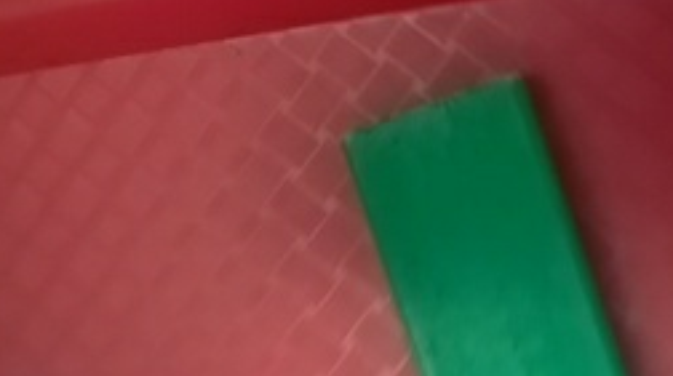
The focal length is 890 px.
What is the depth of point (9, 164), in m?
0.167
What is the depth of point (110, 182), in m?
0.163
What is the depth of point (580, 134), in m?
0.144
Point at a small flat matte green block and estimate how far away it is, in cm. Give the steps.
Pixel: (500, 297)
Edge pixels: (406, 333), (589, 272)
Size in the image = sqrt((589 - 406)^2 + (333 - 272)^2) = 193 px
True size ≈ 3.0 cm
Depth = focal length * true size / size in the image = 890 * 3.0 / 193 = 13.8 cm
